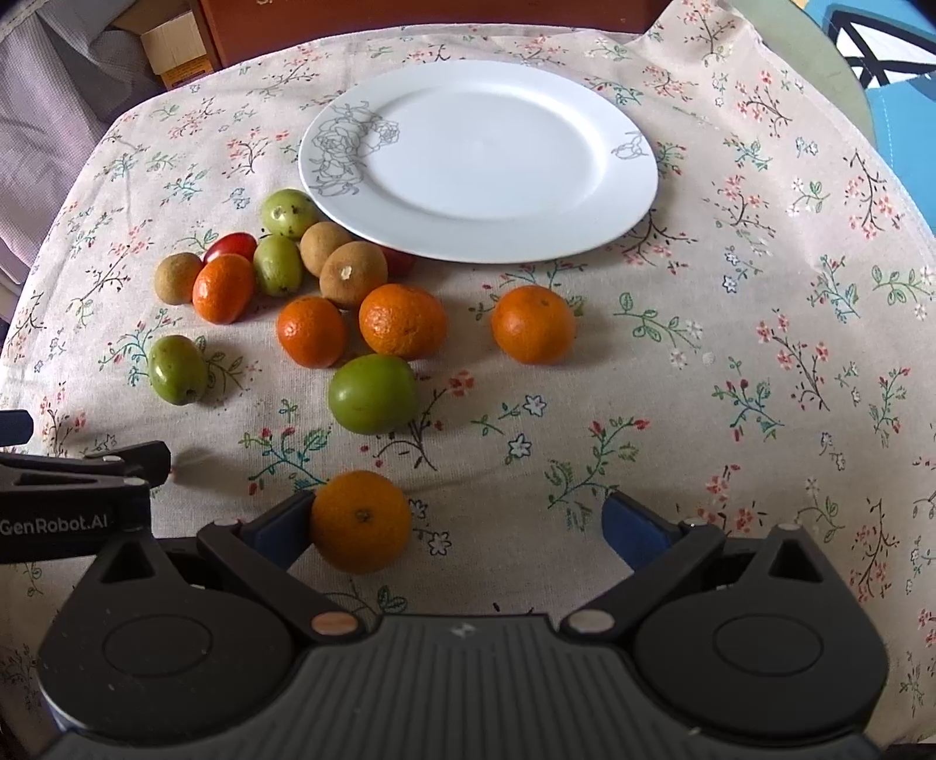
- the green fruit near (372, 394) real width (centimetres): 3.2
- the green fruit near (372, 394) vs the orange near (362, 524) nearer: orange
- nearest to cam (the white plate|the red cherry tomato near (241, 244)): red cherry tomato
